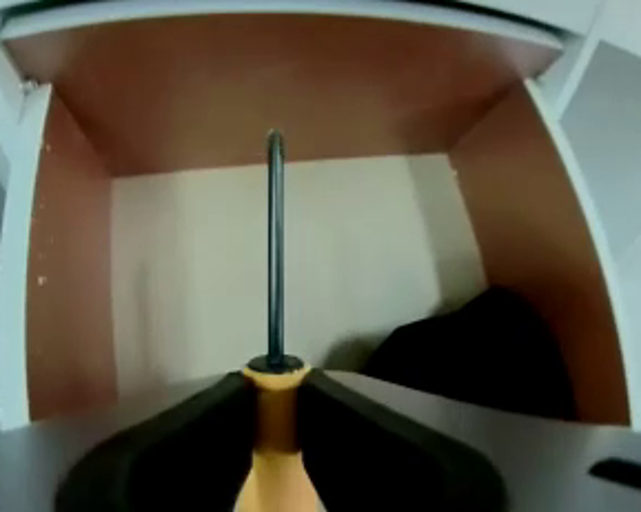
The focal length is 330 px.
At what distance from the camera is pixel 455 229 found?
25.8 centimetres

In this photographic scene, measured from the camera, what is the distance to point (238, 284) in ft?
0.677

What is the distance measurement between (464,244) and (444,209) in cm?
3.2

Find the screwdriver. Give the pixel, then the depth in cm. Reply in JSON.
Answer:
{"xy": [276, 484], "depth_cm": 10.4}

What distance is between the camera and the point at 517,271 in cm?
22.4

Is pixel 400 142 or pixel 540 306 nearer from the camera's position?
pixel 540 306

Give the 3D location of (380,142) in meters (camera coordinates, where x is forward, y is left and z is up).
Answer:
(0.235, -0.045, 0.082)

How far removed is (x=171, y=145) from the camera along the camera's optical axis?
0.594 ft

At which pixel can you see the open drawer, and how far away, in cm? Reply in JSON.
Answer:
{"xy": [67, 271], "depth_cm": 12.6}

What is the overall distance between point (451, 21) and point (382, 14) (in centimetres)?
3.7

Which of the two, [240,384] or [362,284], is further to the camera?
[362,284]

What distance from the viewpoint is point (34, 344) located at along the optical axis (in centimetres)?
9.3

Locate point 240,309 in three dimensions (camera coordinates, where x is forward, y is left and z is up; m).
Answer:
(0.203, 0.049, -0.034)

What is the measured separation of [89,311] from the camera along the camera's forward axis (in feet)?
0.486

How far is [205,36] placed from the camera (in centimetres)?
11.2

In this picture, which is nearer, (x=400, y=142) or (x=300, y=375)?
(x=300, y=375)

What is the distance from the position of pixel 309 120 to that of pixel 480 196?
5.78 inches

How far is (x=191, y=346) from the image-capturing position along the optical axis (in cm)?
19.0

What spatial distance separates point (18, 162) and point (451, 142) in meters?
0.282
